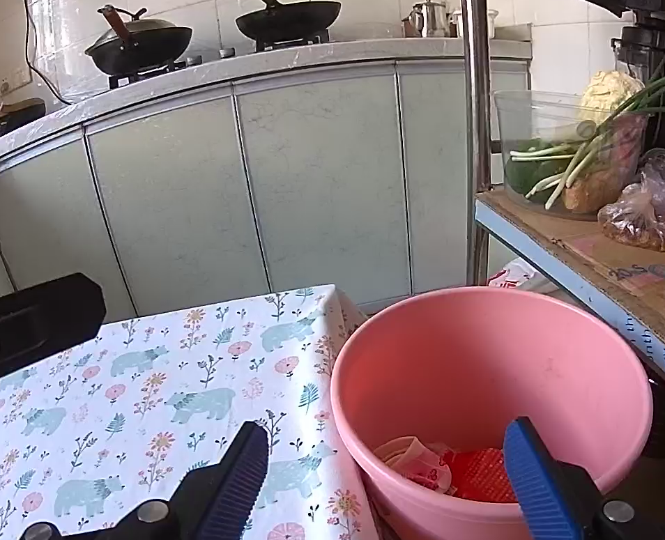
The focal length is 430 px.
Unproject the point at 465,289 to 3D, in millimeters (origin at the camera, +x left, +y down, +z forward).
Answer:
(-117, 16, 366)

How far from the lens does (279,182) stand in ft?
3.522

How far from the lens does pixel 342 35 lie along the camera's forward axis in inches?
56.61

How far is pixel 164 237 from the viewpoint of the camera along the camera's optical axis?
1.079 metres

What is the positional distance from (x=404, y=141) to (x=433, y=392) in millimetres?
832

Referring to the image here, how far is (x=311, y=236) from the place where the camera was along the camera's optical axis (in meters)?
1.145

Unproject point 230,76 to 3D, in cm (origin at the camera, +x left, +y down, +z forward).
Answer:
(25.2, -46.3, 93.4)

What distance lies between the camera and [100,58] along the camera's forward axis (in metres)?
1.032

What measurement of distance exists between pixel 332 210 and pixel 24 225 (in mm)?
886

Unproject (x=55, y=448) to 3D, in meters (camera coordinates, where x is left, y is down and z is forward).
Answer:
(0.258, 0.150, 0.305)

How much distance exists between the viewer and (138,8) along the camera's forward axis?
4.171ft

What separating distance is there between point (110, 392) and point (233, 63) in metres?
0.818

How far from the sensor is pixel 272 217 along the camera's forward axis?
110.6cm

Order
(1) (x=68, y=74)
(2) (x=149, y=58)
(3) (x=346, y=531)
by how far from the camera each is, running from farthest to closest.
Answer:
(1) (x=68, y=74)
(2) (x=149, y=58)
(3) (x=346, y=531)

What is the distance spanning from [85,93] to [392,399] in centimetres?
164.8

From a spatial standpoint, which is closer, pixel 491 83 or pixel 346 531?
pixel 346 531

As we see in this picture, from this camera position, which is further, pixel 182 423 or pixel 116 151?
pixel 116 151

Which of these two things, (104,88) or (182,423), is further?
(104,88)

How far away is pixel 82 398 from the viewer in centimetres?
36.4

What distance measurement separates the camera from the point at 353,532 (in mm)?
209

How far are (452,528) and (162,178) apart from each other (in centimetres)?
102.6

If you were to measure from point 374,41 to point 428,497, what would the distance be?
1011 mm

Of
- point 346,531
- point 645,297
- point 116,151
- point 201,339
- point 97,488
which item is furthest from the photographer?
point 116,151
